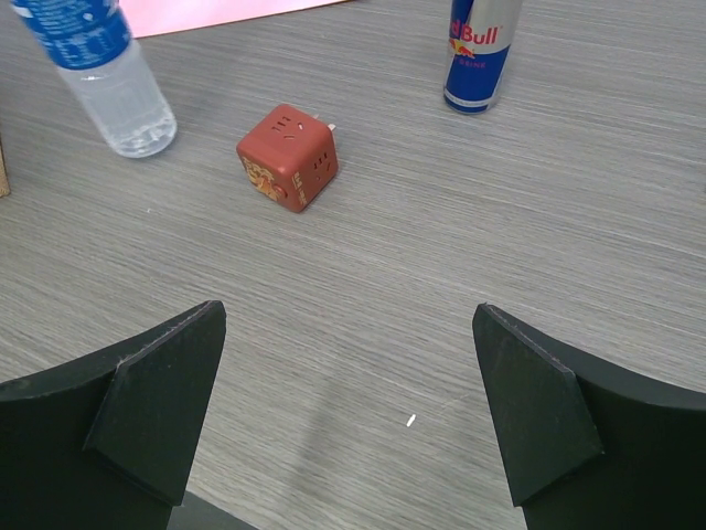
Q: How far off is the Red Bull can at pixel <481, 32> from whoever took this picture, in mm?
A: The Red Bull can at pixel <481, 32> sits about 324 mm away.
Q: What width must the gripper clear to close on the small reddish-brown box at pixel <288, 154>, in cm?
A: I'd say 8 cm.
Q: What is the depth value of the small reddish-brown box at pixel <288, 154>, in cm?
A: Close to 32 cm.
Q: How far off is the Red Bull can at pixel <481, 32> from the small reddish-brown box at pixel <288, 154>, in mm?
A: Close to 173 mm.
